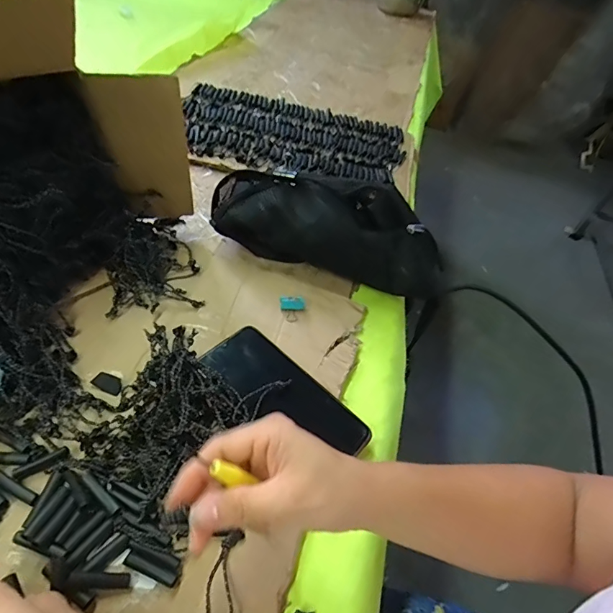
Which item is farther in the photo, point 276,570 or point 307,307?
point 307,307

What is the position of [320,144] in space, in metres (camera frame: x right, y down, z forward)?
(0.023, -0.269, 0.702)

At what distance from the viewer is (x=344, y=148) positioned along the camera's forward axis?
2.293 feet

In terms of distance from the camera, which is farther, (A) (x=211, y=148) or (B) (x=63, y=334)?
(A) (x=211, y=148)

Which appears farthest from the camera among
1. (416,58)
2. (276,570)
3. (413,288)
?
(416,58)

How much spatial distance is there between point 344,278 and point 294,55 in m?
0.722

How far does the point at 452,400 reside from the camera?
1.412 m

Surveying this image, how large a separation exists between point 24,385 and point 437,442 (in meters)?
1.310

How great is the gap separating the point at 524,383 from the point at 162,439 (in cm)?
130.4

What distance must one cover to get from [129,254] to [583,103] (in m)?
2.589

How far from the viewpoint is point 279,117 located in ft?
2.452

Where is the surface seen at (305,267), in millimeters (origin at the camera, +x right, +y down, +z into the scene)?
(-1, -48, 511)

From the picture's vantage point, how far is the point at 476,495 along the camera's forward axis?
28.6 cm

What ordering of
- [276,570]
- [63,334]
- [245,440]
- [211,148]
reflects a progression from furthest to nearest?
[211,148]
[63,334]
[276,570]
[245,440]

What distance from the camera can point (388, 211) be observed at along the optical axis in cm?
46.7

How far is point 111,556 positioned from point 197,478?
105 mm

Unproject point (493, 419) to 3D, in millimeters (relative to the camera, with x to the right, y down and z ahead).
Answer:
(612, 370, 1373)

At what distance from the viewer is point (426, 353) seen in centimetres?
142.3

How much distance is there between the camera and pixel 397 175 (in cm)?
67.0

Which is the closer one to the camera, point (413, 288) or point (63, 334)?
point (63, 334)

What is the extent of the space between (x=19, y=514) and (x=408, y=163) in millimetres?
674

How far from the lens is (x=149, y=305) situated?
16.89 inches

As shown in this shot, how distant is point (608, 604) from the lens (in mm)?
215
